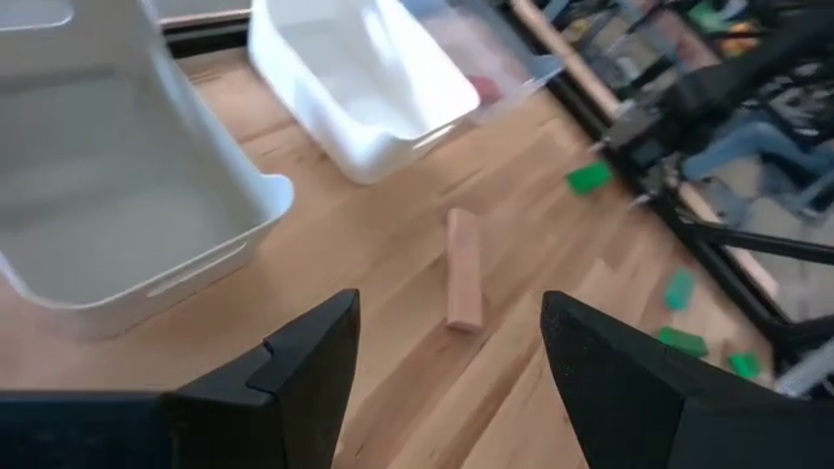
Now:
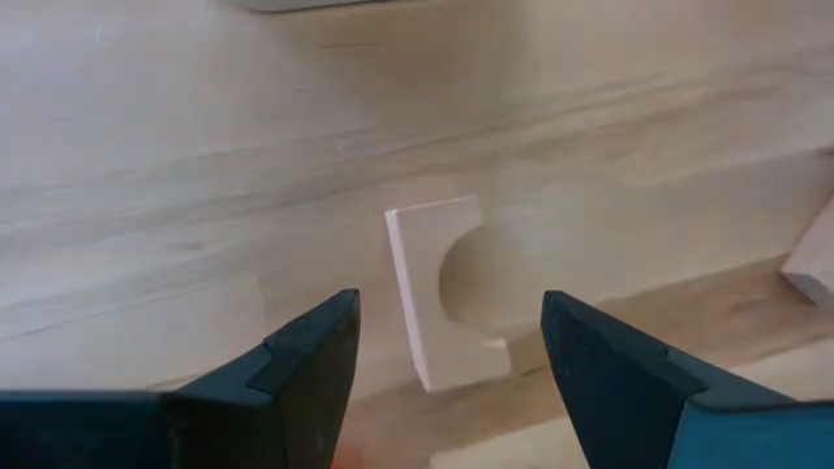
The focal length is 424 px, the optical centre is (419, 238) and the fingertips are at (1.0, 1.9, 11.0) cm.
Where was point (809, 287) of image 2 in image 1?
[463, 325]
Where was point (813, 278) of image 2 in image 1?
[460, 321]
